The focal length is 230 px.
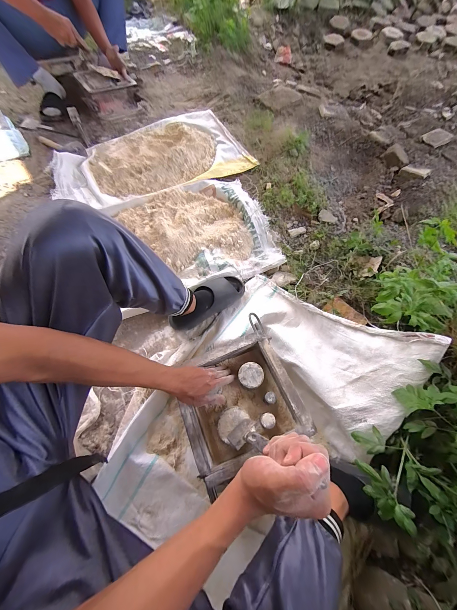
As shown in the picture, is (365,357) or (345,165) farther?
(345,165)

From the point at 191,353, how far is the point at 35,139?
1353 millimetres

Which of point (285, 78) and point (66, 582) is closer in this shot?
point (66, 582)

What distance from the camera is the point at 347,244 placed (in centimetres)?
82.1

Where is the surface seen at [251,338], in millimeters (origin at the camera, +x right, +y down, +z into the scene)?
(56, 82, 560)

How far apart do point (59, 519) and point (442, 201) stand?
1370mm

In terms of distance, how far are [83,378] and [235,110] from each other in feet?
4.874

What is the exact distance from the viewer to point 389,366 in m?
0.490

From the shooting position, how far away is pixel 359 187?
3.323ft

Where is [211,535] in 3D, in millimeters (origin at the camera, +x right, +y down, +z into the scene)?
(-16, 216, 214)

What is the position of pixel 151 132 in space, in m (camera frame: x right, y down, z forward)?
(-0.366, -0.816, 1.116)

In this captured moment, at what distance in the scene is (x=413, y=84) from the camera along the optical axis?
135.7 cm

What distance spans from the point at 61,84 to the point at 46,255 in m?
1.505

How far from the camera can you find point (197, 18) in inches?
58.76

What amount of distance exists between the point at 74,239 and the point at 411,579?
2.763 feet

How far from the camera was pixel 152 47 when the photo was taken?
1584 mm

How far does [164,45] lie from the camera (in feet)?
5.227

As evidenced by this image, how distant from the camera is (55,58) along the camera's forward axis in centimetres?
115.2

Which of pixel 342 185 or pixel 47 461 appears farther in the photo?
pixel 342 185

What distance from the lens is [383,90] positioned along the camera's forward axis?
5.968 feet

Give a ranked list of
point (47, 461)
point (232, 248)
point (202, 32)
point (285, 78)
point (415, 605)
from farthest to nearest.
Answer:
point (285, 78)
point (202, 32)
point (232, 248)
point (415, 605)
point (47, 461)

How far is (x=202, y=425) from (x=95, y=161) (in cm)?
116.8

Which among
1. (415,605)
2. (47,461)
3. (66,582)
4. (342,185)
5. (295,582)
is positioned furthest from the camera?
(342,185)
